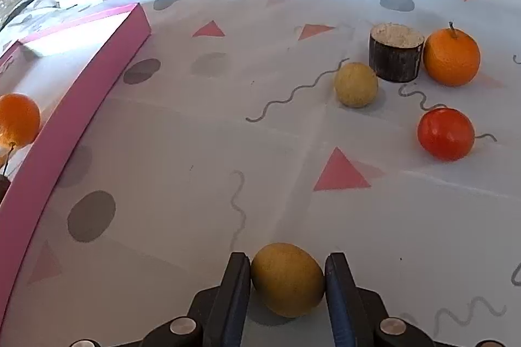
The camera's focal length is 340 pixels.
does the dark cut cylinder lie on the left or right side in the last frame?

right

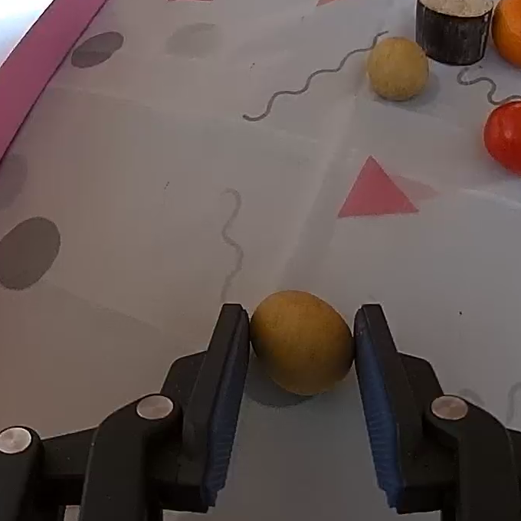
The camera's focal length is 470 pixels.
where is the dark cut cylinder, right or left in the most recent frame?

right

